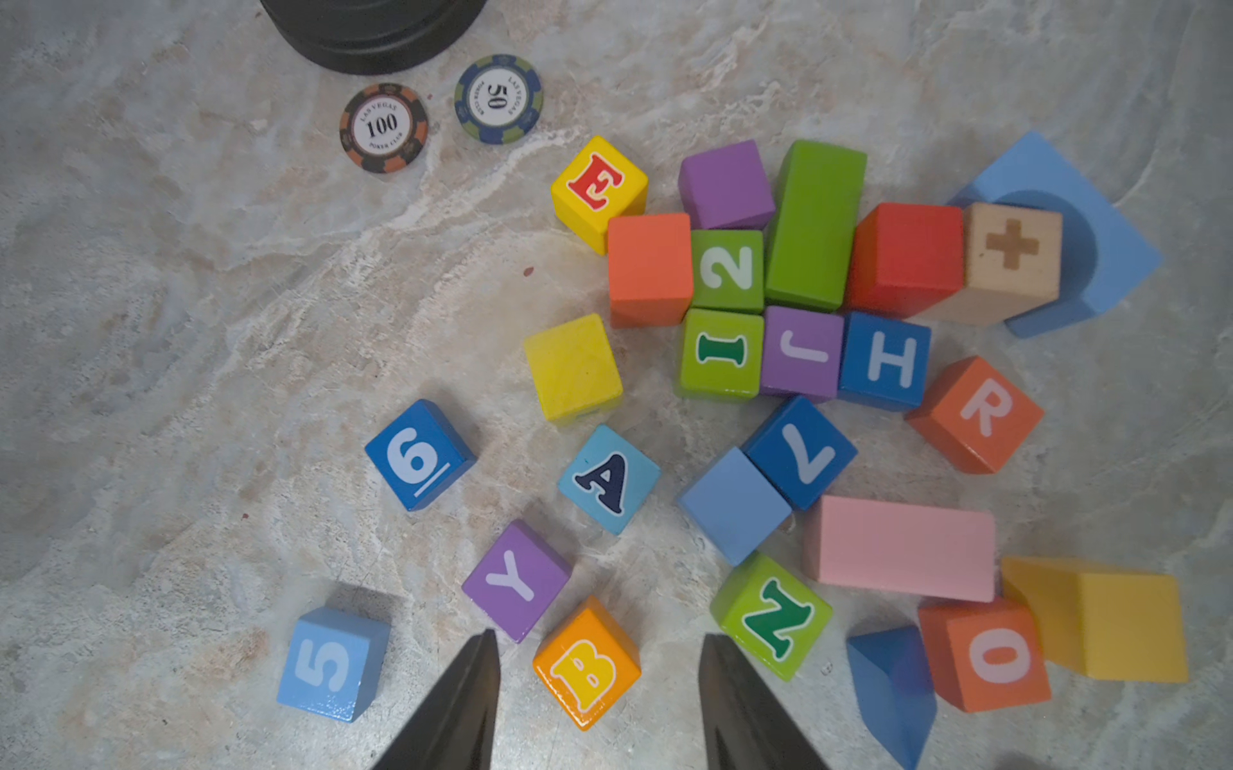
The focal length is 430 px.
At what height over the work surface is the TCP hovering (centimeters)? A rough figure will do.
I'd estimate 8 cm.
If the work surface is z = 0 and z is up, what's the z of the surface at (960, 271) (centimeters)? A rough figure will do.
It's 3 cm up.
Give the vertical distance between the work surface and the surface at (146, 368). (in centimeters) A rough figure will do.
Its height is 0 cm.
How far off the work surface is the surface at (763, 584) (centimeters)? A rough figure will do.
It's 2 cm up.
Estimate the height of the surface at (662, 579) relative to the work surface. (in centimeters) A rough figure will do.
It's 0 cm up.
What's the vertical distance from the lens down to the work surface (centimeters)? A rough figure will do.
The camera is at 18 cm.
